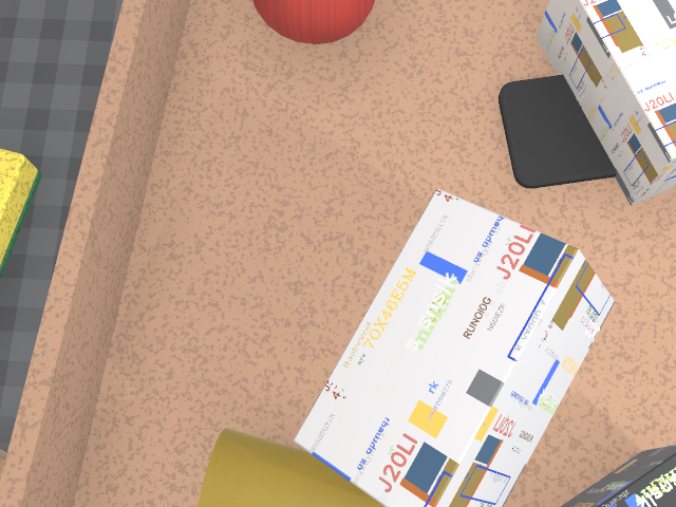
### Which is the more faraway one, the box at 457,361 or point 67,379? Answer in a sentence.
Of the pair the box at 457,361 and point 67,379, the one farther out is point 67,379.

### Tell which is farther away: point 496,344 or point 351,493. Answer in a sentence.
Comparing point 496,344 with point 351,493, the object at greater depth is point 351,493.

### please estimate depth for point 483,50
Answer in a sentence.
The range from the camera to point 483,50 is 53.3 cm.

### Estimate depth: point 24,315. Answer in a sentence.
From the viewpoint of this photo, point 24,315 is 50.2 cm away.

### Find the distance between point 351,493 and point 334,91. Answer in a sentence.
The vector from point 351,493 to point 334,91 has a length of 24.9 cm.

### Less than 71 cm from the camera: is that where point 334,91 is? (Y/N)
Y

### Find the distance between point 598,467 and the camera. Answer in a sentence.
In this image, the depth of point 598,467 is roughly 46.2 cm.

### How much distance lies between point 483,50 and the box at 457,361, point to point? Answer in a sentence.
Point 483,50 and the box at 457,361 are 26.1 cm apart.

